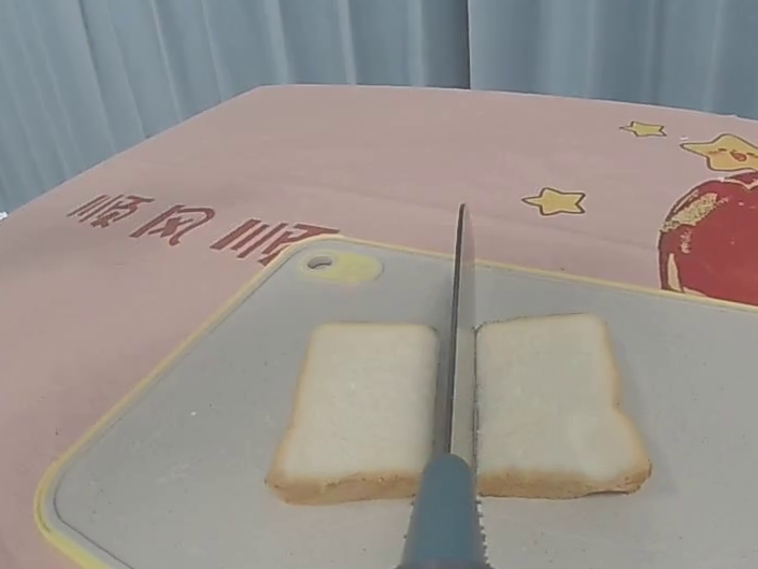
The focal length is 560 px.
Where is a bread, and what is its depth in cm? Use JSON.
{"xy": [553, 424], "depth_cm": 17.0}
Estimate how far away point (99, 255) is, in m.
0.316
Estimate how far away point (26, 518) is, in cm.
16.2
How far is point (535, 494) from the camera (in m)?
0.158
